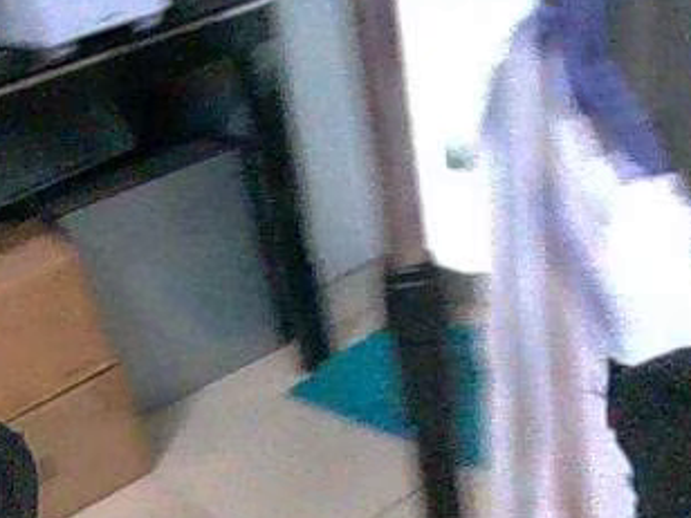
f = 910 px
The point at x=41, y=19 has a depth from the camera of 1177 millimeters.
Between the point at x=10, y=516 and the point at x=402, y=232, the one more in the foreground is the point at x=10, y=516.
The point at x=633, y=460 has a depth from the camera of 102 millimeters.
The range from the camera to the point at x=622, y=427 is 104 millimeters.
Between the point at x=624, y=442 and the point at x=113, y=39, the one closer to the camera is the point at x=624, y=442.
